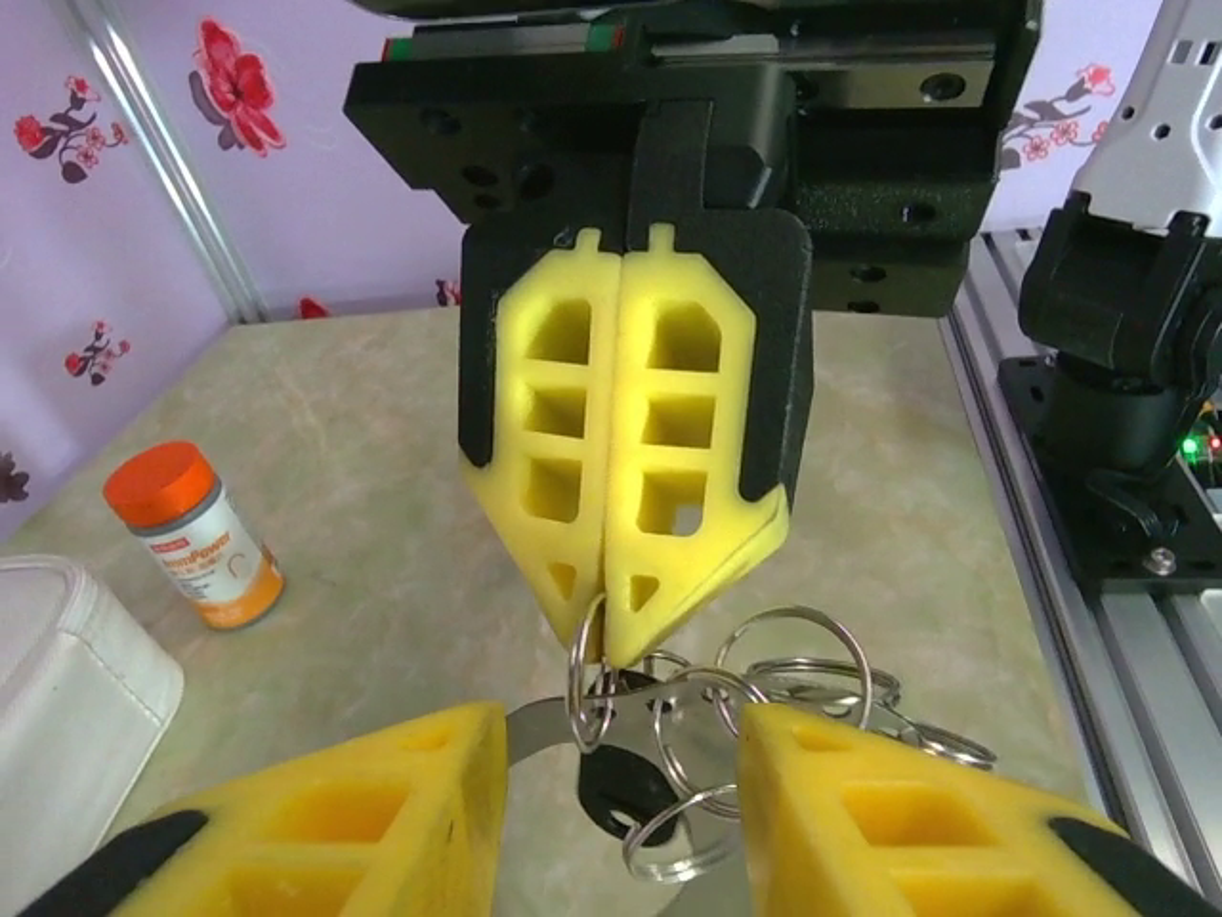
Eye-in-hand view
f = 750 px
* **the orange-capped pill bottle actual length:** 0.114m.
